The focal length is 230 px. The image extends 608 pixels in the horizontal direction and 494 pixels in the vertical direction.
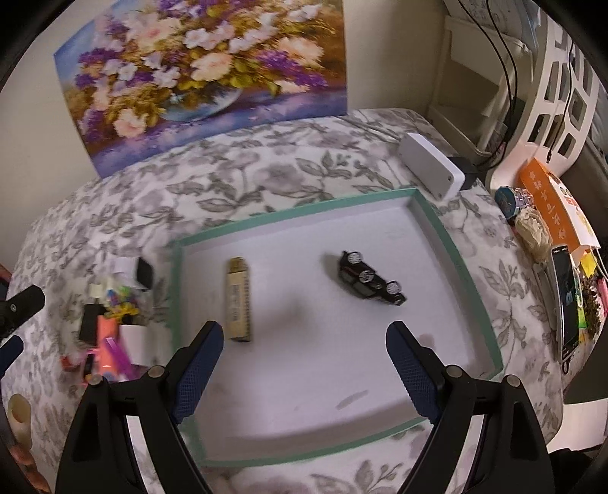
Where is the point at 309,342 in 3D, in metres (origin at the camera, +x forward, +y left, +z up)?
(0.202, -0.006, -0.073)

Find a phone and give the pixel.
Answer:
(568, 300)

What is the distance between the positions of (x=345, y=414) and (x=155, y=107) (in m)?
0.549

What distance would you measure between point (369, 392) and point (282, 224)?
0.630ft

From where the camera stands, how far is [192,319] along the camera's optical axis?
0.217 metres

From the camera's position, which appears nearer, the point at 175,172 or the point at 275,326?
the point at 275,326

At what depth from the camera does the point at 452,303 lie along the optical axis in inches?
8.16

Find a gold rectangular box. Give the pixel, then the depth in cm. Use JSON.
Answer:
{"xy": [239, 300], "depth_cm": 20.2}

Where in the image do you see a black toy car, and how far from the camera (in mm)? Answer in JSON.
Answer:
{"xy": [371, 281], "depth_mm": 195}

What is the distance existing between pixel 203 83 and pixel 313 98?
207 millimetres

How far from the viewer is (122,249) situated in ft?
0.880

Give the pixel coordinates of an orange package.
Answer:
(555,205)

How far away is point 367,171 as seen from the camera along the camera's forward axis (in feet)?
1.008

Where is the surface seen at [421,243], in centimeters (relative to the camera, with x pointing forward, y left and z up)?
(24.4, -13.7, 2.1)

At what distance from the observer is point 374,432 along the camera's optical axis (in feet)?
0.517

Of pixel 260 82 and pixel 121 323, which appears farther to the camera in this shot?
pixel 260 82

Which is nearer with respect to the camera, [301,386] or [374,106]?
[301,386]

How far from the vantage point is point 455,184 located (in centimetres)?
24.6

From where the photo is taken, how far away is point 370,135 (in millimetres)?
356

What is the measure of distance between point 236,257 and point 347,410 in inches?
7.50

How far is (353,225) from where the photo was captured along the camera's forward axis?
0.260 meters
